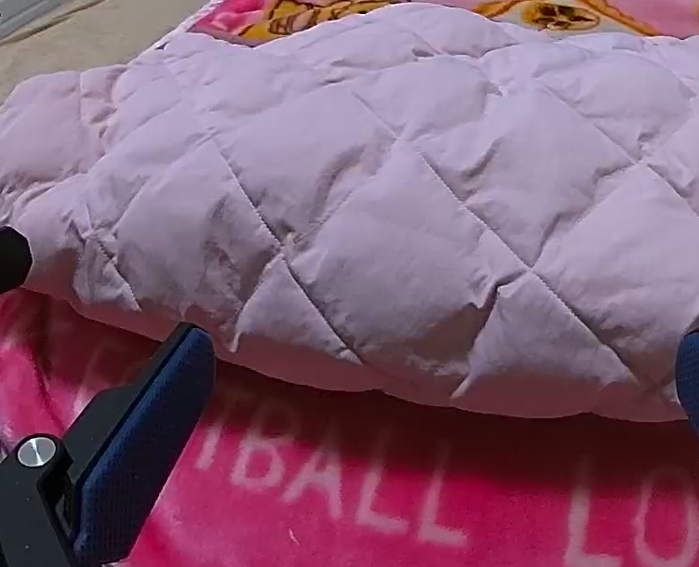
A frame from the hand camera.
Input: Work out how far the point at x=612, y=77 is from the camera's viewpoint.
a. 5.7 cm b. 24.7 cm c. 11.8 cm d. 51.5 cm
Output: b
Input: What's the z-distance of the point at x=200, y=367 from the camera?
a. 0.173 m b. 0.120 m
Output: b
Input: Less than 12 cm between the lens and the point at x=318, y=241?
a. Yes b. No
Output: b
